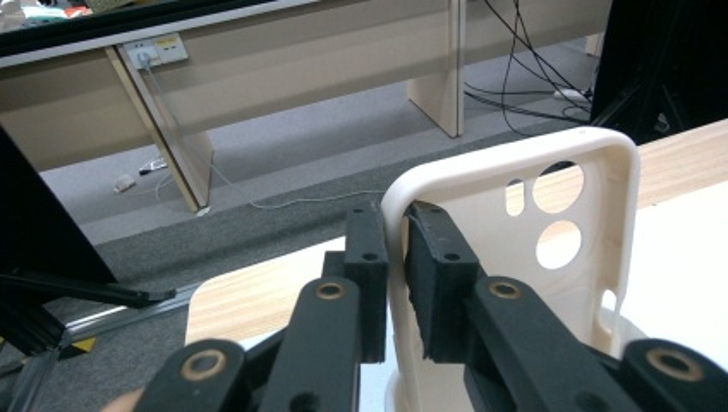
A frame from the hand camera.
<question>What's the range from the camera to the point at (126,289)?
a: 0.325 meters
b: 0.600 meters
c: 2.042 meters
d: 1.107 meters</question>
<answer>d</answer>
<question>Order the point at (448,167) and the point at (215,138) by distance to the camera: which is closest?
a: the point at (215,138)
b: the point at (448,167)</question>
<answer>b</answer>
<question>Any idea how far the point at (337,74) is from the point at (448,167)?
a: 2.637 meters
b: 1.476 meters</question>
<answer>b</answer>
<question>How far away from the viewer does the point at (502,158) sit?
a: 0.166 meters
b: 0.049 meters
c: 0.090 meters</question>
<answer>c</answer>
